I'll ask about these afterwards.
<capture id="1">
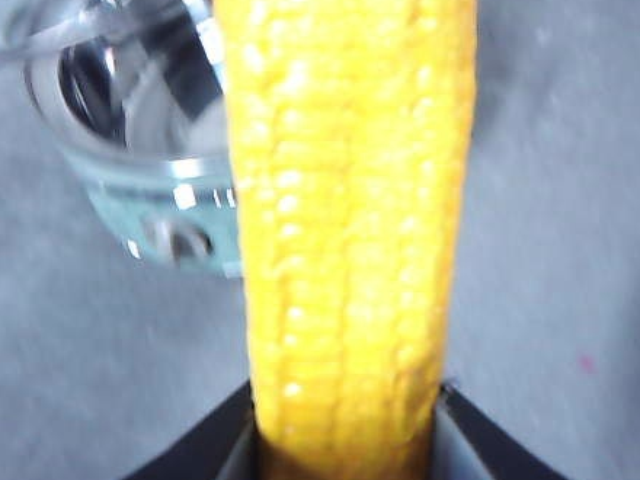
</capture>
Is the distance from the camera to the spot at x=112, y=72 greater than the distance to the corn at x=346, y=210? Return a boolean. true
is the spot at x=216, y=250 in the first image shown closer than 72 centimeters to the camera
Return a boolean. true
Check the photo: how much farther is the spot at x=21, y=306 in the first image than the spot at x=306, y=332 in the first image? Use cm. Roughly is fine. 39 centimeters
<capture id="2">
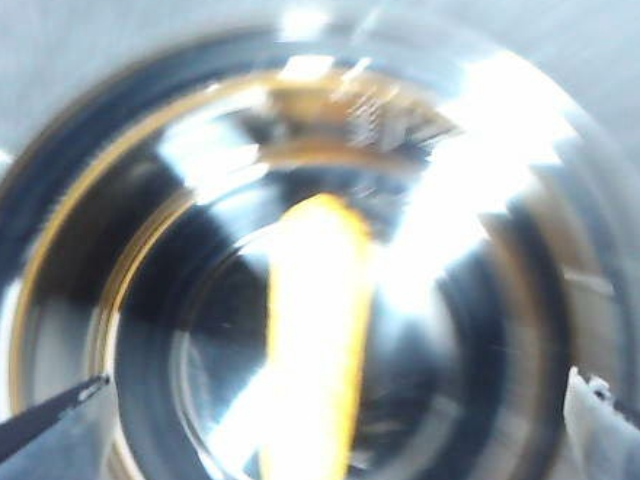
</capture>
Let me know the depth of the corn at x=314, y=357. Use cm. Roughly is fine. 26 centimeters
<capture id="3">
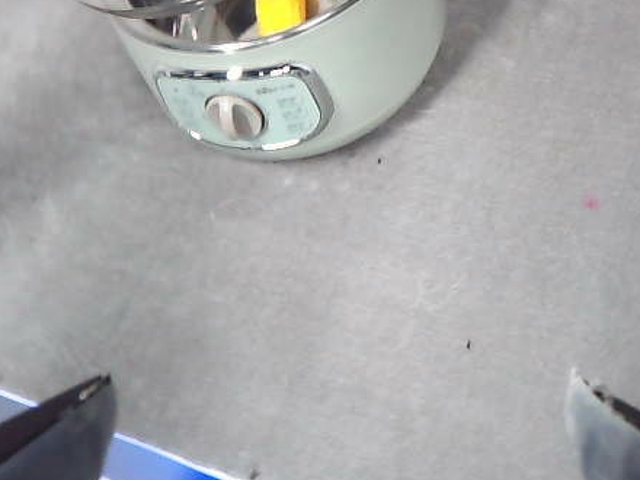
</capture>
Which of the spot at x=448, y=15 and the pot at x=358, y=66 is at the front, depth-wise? the pot at x=358, y=66
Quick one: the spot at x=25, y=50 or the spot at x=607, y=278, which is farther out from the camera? the spot at x=25, y=50
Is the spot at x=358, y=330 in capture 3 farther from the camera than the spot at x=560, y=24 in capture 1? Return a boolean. false
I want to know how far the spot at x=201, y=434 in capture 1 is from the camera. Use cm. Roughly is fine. 10 centimeters
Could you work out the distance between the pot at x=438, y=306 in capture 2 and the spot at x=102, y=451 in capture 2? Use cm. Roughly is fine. 21 centimeters
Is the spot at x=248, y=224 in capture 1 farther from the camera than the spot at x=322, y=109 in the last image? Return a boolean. false
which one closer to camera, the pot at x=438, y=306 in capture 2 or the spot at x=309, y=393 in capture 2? the spot at x=309, y=393 in capture 2
